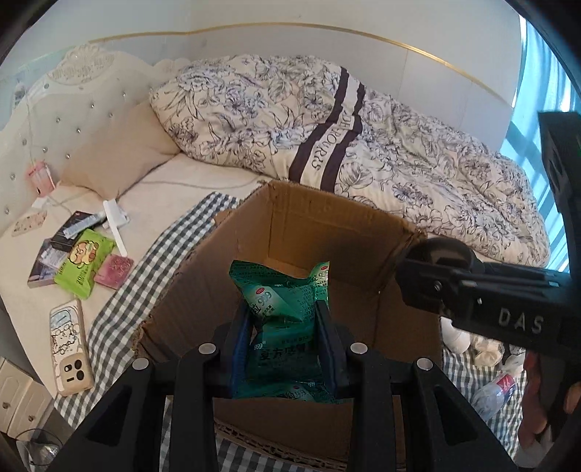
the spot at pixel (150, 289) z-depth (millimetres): 295
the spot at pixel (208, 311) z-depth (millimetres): 218
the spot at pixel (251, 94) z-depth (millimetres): 653
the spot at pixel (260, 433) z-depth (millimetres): 182
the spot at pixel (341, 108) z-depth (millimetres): 696
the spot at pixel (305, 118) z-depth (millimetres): 689
